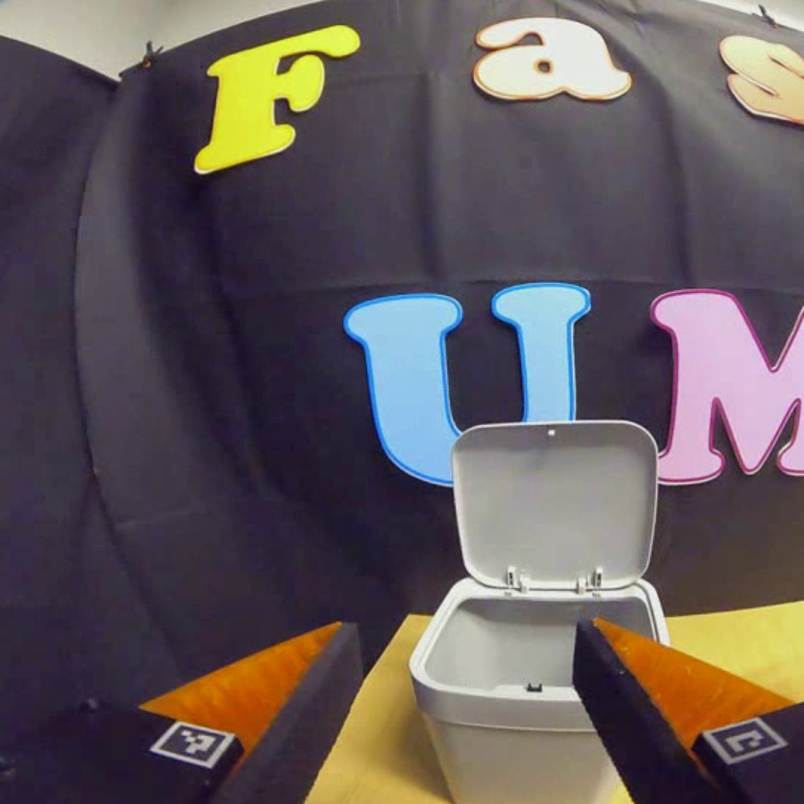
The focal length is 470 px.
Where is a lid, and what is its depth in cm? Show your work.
Position in the image: (555, 478)
Opposite edges: (456, 508), (654, 503)
Apparent size = √((654 − 456)² + (508 − 503)²) = 198 px
True size ≈ 19.9 cm
Depth = focal length × true size / apparent size = 470 × 19.9 / 198 = 47.2 cm
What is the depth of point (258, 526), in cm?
76.3
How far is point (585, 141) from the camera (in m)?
0.533
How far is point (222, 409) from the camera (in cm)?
68.9
